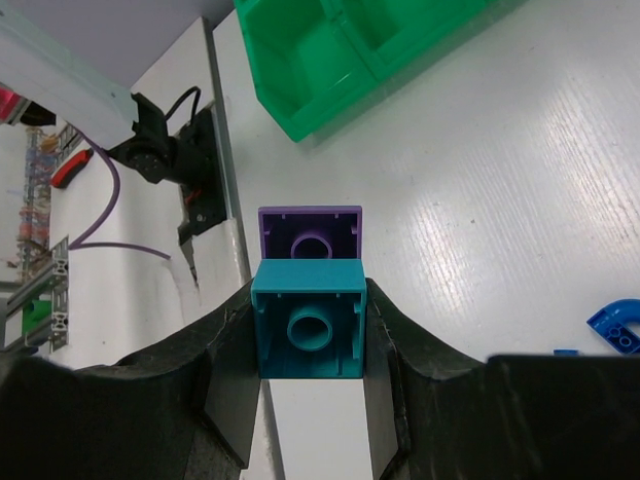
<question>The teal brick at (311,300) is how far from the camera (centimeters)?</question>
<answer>11.6</answer>
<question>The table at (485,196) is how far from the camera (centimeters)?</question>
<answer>35.9</answer>
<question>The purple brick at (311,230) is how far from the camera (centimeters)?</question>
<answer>12.7</answer>
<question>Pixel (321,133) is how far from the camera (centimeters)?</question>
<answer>49.4</answer>
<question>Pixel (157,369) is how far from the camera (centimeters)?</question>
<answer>6.7</answer>
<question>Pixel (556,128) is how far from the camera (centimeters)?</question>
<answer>33.2</answer>
